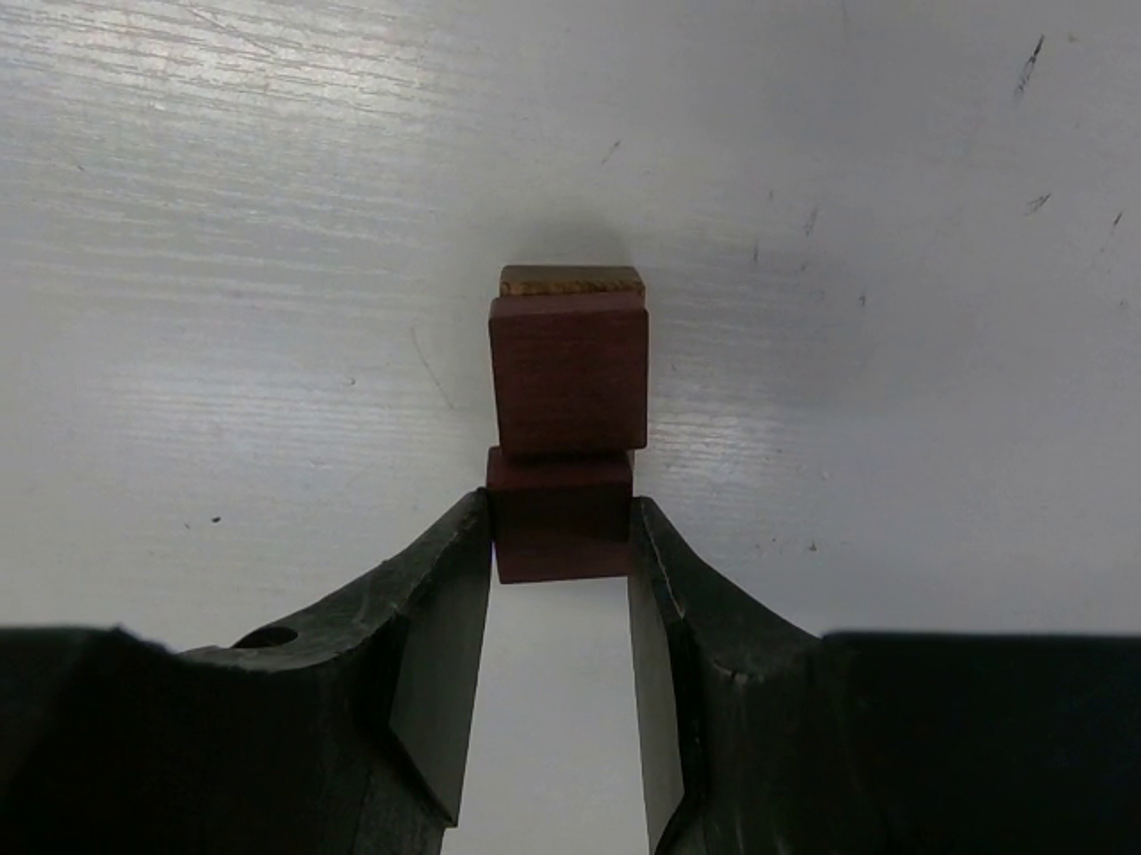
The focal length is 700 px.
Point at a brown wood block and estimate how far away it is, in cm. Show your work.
Position in the image: (567, 351)
Edges: (567, 296), (574, 453)
Size in the image = √((574 - 567)² + (453 - 296)²) = 157 px
True size ≈ 3.1 cm
Depth = focal length × true size / size in the image = 700 × 3.1 / 157 = 13.8 cm
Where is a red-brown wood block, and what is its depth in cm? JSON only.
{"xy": [560, 512], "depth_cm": 14.5}
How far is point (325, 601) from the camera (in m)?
0.090
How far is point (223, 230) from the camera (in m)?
0.146
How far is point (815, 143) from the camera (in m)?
0.145
